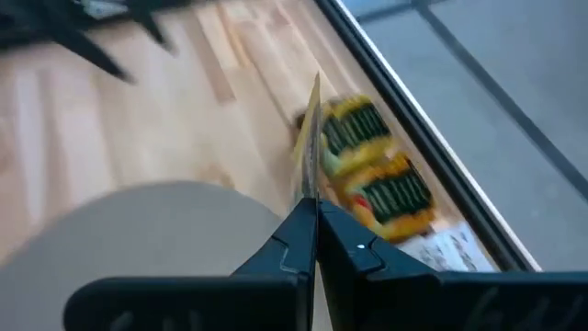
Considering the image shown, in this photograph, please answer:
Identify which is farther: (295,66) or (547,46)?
(547,46)

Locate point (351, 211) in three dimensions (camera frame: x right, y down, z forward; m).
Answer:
(0.060, 0.046, 0.303)

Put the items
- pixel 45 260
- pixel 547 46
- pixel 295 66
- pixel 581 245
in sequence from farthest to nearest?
pixel 547 46
pixel 581 245
pixel 295 66
pixel 45 260

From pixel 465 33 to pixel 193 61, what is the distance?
1.768m

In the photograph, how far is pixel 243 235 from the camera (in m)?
0.327

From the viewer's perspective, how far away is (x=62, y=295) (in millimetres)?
295

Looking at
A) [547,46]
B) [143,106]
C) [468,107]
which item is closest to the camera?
[143,106]

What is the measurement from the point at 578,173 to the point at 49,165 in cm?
183.4

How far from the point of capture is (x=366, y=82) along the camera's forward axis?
422 millimetres

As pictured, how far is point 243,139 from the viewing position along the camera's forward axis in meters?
0.378

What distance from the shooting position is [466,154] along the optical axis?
1.332 m

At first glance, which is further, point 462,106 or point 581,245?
point 462,106

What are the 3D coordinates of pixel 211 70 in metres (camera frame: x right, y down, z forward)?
(-0.113, -0.134, 0.422)

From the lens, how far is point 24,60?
1.369 ft

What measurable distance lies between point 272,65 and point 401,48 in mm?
1410

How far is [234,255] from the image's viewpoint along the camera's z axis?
31.8 cm

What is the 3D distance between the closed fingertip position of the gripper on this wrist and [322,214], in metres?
0.019

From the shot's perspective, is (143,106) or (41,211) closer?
(41,211)

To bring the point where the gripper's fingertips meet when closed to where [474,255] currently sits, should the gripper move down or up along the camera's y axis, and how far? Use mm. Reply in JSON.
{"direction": "down", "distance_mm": 56}

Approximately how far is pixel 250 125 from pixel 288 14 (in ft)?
0.702

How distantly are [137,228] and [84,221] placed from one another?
5.9 centimetres

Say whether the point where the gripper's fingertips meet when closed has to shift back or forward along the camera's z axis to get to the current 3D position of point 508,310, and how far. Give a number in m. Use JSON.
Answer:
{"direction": "back", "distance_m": 0.074}

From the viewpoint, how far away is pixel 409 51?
158.8 centimetres

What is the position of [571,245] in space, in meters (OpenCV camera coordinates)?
(1.113, 0.321, 1.178)

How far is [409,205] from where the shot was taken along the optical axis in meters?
0.272

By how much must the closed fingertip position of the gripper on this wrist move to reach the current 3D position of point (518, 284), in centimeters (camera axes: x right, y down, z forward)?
(1.6, -0.4, -7.4)

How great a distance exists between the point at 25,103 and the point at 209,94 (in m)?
0.238
